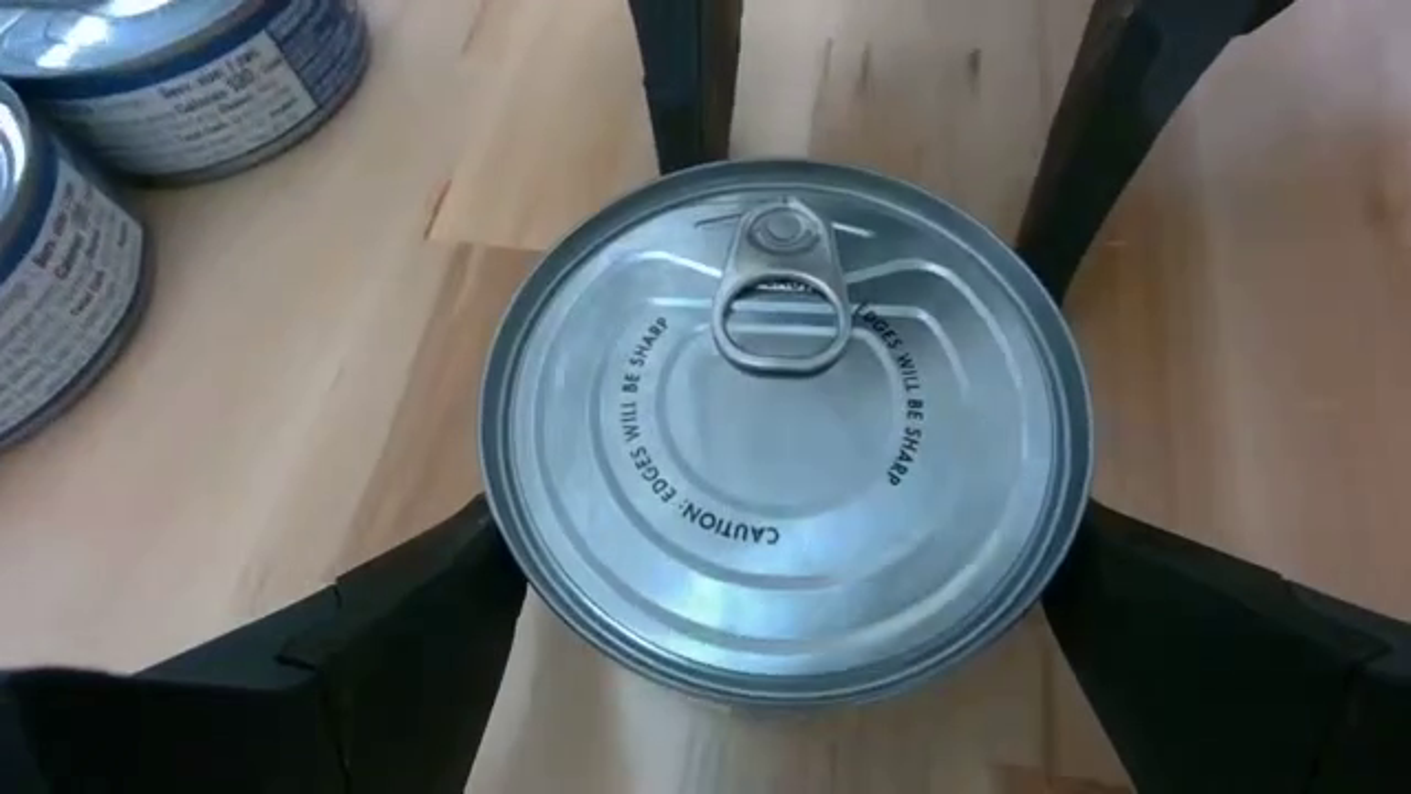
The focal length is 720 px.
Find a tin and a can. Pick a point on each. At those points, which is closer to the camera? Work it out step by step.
Tin: at (785, 415), depth ≈ 9.7 cm
Can: at (188, 87), depth ≈ 16.1 cm
Compare the depths: 9.7 < 16.1
Closer: tin
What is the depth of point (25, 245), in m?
0.139
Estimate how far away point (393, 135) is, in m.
0.190
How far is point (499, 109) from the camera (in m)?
0.192
